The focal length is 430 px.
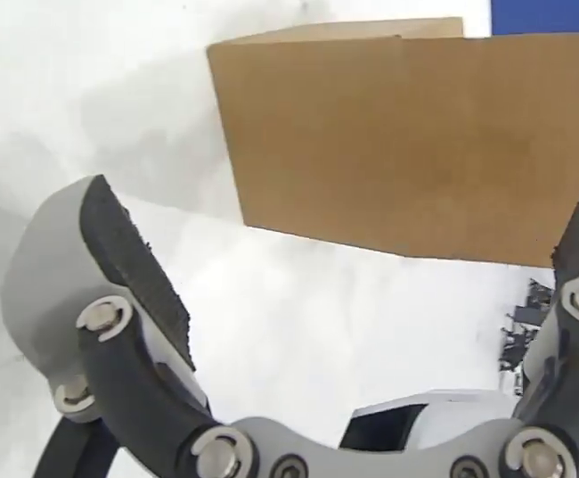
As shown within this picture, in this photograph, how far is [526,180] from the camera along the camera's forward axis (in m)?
0.13

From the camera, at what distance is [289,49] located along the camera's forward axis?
0.15 m

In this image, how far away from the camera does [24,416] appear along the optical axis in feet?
0.47

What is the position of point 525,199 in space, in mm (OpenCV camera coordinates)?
(80, -12, 133)

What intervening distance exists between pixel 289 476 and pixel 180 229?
0.413ft

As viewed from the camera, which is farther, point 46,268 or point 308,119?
point 308,119

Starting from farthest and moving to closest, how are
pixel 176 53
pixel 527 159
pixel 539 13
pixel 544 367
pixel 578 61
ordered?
pixel 539 13 > pixel 176 53 > pixel 527 159 > pixel 578 61 > pixel 544 367

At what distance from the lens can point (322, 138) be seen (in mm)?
162

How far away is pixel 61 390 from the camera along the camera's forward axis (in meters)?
0.09

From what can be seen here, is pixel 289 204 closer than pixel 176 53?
No

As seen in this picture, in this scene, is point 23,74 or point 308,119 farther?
point 308,119

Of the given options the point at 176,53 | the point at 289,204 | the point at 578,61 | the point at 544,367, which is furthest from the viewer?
the point at 289,204

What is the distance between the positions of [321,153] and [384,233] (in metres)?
0.04

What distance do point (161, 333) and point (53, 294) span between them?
20 millimetres

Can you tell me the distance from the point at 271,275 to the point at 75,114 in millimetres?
121

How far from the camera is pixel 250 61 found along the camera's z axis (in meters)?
0.16

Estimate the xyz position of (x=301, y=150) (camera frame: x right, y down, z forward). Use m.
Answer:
(0.004, -0.035, 0.170)

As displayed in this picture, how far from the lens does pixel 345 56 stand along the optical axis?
138mm

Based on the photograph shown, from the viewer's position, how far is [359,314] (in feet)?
1.06

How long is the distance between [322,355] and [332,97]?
0.19m

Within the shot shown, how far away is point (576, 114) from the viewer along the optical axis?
0.11 m

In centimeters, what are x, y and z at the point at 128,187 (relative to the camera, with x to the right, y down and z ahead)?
(-5.4, -1.8, 15.7)

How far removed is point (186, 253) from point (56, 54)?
3.30 inches
